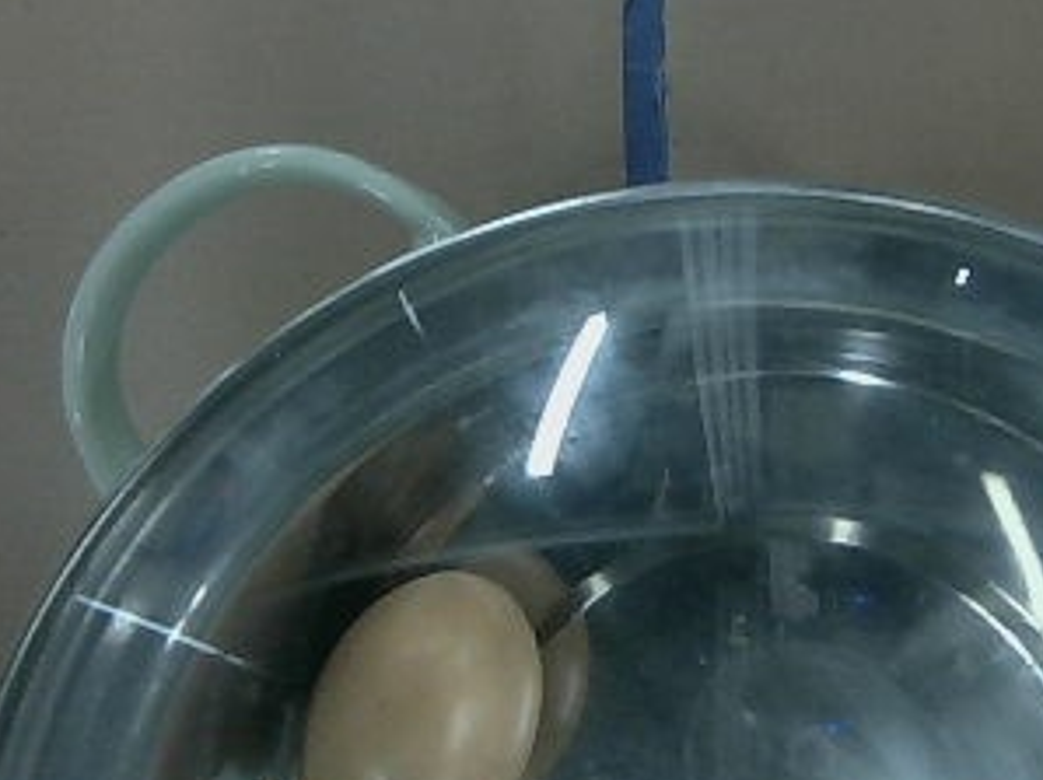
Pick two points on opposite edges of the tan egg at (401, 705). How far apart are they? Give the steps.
Actual size ~ 4.0 cm
Endpoints: (319, 681), (530, 744)
Size in pixels = sqrt((530 - 319)**2 + (744 - 681)**2) = 220 px
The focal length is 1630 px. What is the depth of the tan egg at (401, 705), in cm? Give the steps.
Distance from the camera = focal length * actual size / size in pixels = 1630 * 4.0 / 220 = 29.6 cm
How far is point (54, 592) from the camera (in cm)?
24.9
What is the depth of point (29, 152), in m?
0.394
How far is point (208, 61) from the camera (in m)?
0.391
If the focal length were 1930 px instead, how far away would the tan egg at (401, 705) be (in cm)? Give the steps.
Distance from the camera = focal length * actual size / size in pixels = 1930 * 4.0 / 220 = 35.1 cm
